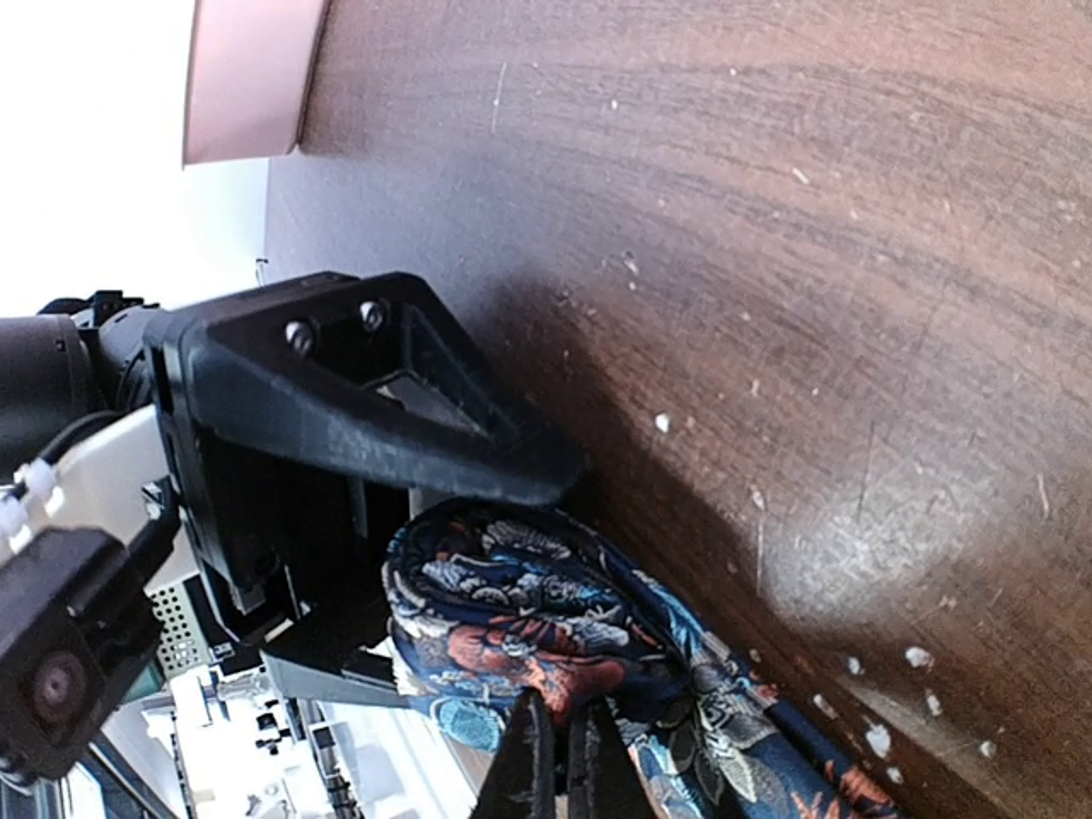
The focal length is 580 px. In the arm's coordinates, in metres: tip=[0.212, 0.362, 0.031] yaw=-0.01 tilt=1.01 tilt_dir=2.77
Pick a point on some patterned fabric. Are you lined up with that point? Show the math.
Patterned fabric: pixel (514, 598)
Spot straight below the gripper: (563, 716)
Error right in the picture ≈ -0.008 m
Error up in the picture ≈ 0.022 m
Picture right, in the arm's axes = (cos(yaw), sin(yaw)) = (cos(-0.01), sin(-0.01)) = (1.000, -0.010)
Picture up, in the arm's axes = (-sin(yaw), cos(yaw)) = (0.010, 1.000)
Move = error right × picture right + error up × picture up = -0.008 × (1.000, -0.010) + 0.022 × (0.010, 1.000) = (-0.008, 0.022) m
Goal = tip + move = (0.212, 0.362) + (-0.008, 0.022) = (0.204, 0.384) m
Distance to move = √((-0.008)² + 0.022²) = 0.023 m
Lined up (within 0.02 m)? 0.023 ≥ 0.02, so no
